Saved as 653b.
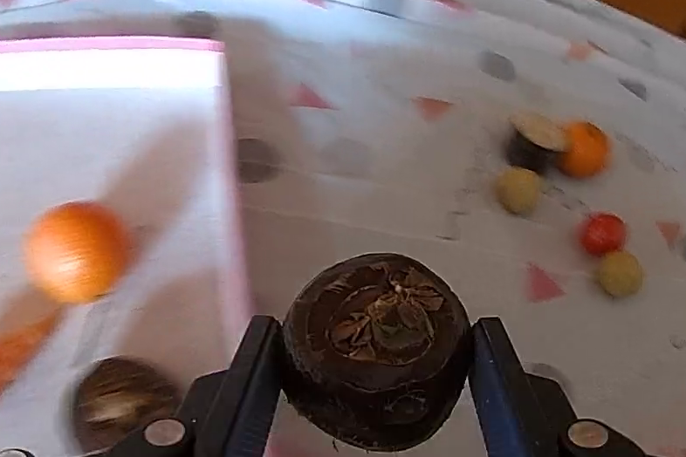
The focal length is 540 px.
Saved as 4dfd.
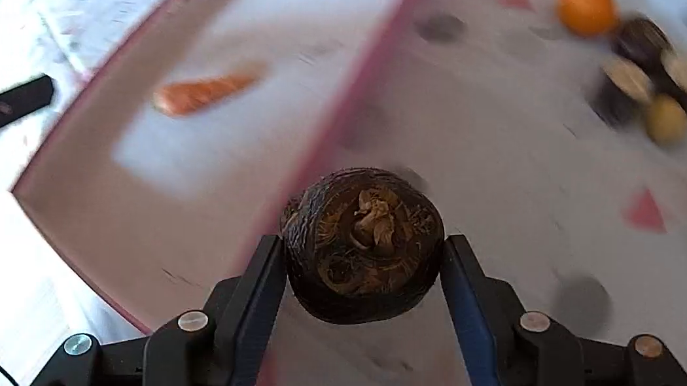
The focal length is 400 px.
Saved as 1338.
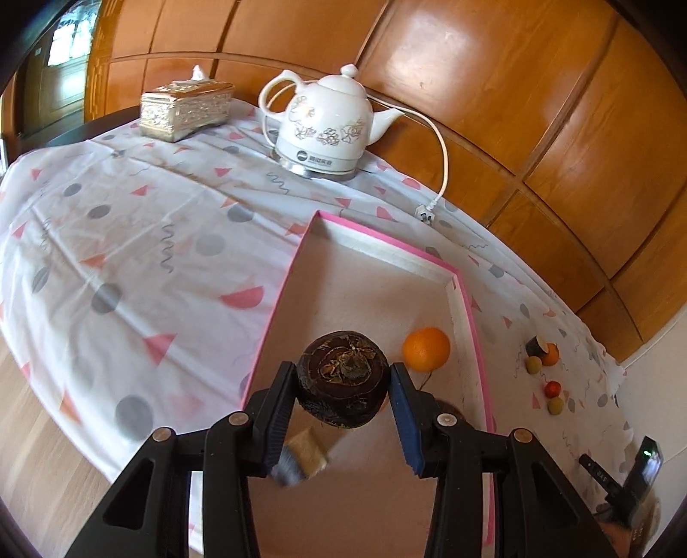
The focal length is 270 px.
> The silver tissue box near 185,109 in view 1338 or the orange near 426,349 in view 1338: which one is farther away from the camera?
Of the silver tissue box near 185,109 in view 1338 and the orange near 426,349 in view 1338, the one farther from the camera is the silver tissue box.
